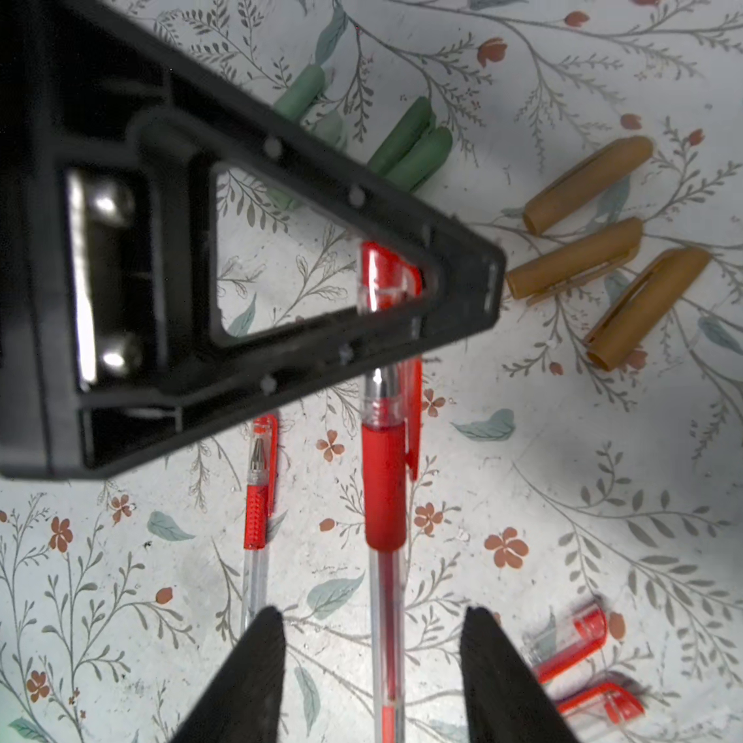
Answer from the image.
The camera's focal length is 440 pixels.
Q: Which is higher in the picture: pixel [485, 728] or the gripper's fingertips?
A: the gripper's fingertips
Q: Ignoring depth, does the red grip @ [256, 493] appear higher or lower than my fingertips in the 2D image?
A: higher
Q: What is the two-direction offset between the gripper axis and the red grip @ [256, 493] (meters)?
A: 0.062 meters left; 0.055 meters down
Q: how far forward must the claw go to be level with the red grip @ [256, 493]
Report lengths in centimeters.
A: ~11.0 centimeters
